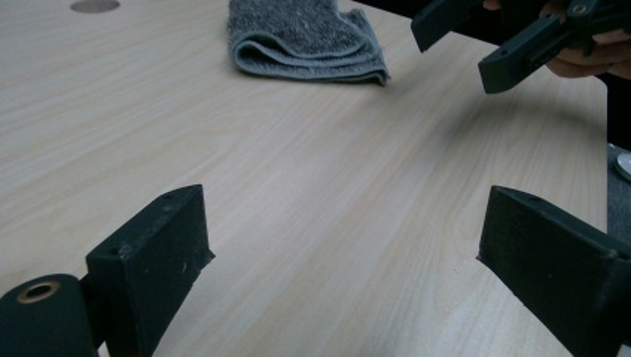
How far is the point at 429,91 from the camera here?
0.291m

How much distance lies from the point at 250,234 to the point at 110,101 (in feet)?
0.541

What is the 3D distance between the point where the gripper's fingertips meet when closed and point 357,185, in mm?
92

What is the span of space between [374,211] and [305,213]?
0.040m

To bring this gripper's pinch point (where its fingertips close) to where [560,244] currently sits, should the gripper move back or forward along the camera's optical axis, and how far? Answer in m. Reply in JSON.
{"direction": "back", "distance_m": 0.043}

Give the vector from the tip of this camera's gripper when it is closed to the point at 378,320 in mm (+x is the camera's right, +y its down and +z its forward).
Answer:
(19, 57, 32)

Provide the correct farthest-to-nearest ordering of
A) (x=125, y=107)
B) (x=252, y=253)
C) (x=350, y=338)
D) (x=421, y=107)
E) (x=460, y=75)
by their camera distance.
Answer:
(x=460, y=75), (x=421, y=107), (x=125, y=107), (x=252, y=253), (x=350, y=338)

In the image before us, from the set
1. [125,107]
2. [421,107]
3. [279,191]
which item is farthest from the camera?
[421,107]

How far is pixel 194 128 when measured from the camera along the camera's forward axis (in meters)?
0.229

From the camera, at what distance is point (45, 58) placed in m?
0.278

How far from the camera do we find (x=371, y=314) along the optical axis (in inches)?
5.80

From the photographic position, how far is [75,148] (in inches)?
8.12

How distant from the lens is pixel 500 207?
8.9cm

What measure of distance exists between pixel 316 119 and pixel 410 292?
14.3 cm

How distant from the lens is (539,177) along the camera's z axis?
222mm

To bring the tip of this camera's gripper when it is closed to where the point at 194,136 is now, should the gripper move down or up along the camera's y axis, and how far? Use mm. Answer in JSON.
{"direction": "up", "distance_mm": 37}

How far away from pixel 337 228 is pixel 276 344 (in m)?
0.067

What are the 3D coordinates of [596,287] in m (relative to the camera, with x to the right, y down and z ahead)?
(0.055, 0.021, 0.063)

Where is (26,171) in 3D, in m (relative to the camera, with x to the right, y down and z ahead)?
(-0.171, -0.004, 0.190)

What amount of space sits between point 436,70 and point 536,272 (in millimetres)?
283

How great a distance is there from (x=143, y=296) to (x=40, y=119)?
0.231 m

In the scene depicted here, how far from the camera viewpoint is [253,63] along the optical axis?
0.279 meters

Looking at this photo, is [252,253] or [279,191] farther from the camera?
[279,191]

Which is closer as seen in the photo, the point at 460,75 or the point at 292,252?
the point at 292,252

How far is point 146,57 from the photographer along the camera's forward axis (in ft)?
0.964

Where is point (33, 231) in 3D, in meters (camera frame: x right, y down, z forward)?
(-0.144, 0.027, 0.163)

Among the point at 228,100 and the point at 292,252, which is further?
the point at 228,100
